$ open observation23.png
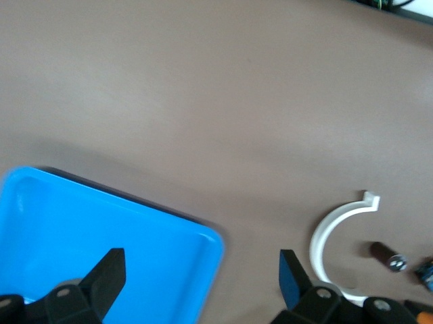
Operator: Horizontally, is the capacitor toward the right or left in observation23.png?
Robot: right
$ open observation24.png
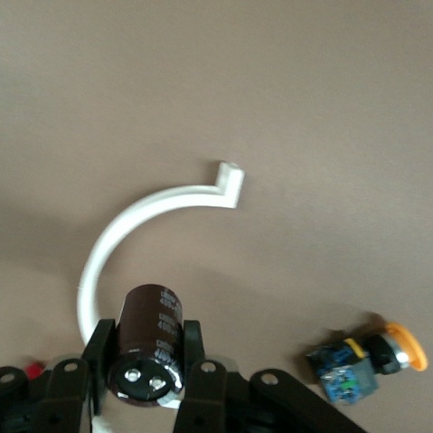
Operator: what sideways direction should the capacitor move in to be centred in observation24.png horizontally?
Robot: right
